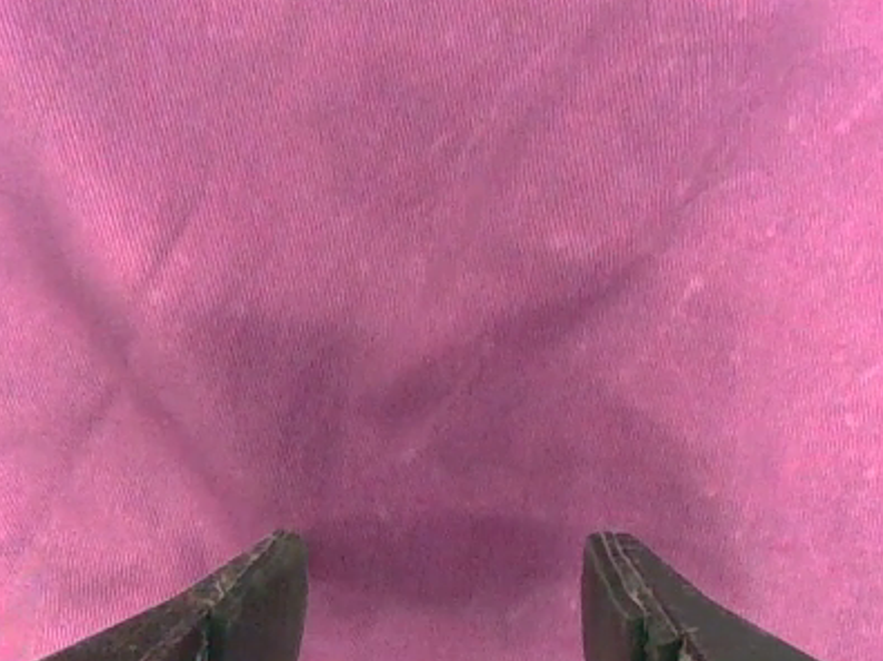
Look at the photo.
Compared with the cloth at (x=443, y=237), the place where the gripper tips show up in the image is lower.
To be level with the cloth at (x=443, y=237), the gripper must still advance 3.8 centimeters.
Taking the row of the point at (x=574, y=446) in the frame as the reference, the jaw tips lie below it.
